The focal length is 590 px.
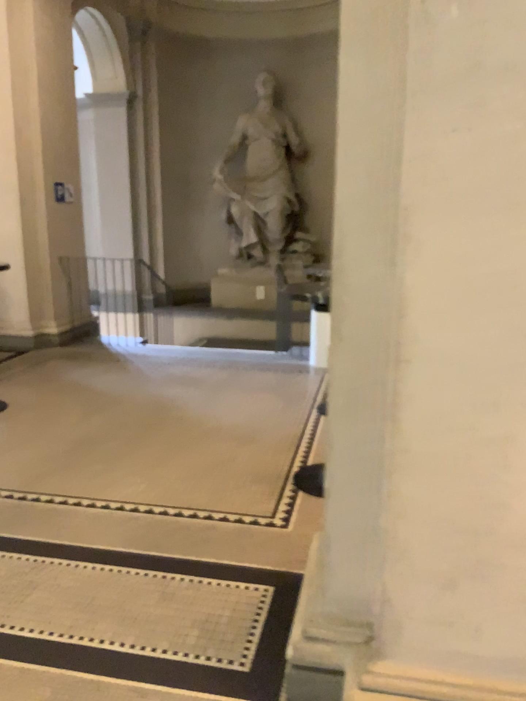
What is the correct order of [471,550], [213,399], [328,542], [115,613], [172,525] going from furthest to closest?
[213,399], [172,525], [115,613], [328,542], [471,550]

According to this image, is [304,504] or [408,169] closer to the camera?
[408,169]

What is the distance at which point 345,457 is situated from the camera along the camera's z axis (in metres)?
1.71

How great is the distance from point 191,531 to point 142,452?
42.1 inches

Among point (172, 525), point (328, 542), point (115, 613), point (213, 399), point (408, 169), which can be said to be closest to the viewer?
point (408, 169)

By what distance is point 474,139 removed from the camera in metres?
1.31

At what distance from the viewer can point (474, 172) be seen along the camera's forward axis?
1324mm

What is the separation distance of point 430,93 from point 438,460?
0.87m

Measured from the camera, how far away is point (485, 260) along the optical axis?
1.36m

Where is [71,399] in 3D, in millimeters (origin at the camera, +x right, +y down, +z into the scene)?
(-1566, 417, 4793)

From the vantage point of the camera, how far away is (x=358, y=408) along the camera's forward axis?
168 cm

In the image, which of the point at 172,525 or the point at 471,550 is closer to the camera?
the point at 471,550

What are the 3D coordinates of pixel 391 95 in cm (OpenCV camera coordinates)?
(32, -64, 149)

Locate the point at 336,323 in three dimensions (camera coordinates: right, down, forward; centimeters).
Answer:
(20, -7, 164)

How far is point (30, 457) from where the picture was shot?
3674 mm

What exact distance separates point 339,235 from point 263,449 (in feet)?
7.91

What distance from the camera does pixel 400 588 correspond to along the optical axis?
1.58 meters

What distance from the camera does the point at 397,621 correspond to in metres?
1.60

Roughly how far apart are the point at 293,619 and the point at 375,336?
1032 millimetres

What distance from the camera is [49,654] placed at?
6.77ft

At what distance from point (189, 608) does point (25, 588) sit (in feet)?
2.30

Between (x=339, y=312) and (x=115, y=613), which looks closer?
(x=339, y=312)

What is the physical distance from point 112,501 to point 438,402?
2.20 metres
